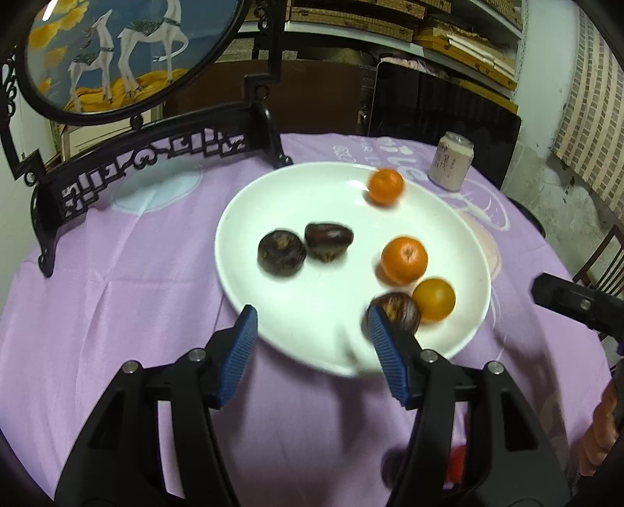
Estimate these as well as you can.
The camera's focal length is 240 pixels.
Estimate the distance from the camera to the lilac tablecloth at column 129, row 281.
About 0.179 m
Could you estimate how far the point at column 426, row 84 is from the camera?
About 0.746 m
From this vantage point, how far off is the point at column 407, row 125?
About 0.885 m
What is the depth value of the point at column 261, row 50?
About 0.718 m
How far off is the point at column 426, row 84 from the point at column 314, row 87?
About 0.472 m
